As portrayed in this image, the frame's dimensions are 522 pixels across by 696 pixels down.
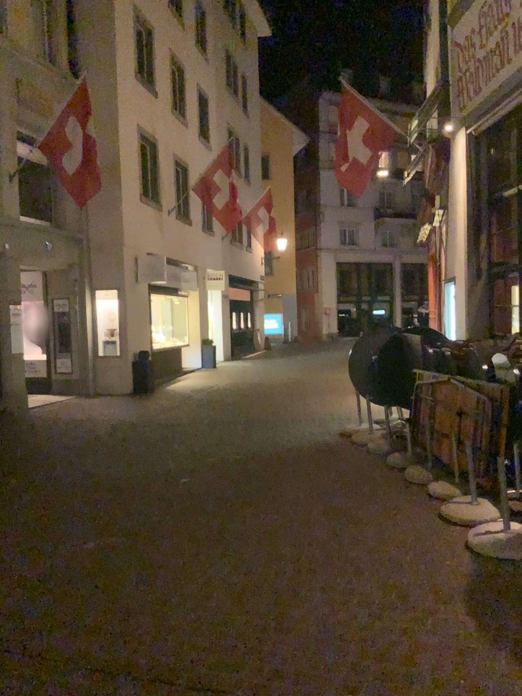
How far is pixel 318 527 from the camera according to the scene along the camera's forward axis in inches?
161

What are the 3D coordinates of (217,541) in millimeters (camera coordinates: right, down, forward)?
(-293, 1386, 4012)

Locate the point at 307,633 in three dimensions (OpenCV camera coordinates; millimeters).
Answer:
(226, 1399, 2771)

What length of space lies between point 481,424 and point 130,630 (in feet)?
9.46

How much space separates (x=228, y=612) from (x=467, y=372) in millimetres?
2768

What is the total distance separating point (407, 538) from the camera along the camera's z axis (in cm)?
375

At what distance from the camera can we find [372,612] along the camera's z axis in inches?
114

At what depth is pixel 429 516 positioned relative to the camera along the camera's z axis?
13.4 ft

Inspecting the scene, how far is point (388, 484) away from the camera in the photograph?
4891mm

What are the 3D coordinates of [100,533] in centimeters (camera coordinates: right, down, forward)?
(-120, 145, 437)

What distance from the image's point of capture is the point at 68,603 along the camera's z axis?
3324 mm

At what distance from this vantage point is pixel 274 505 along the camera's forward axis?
4.64m

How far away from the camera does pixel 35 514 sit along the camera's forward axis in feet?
16.2

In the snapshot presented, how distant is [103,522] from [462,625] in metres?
2.88

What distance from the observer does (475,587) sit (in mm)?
3041
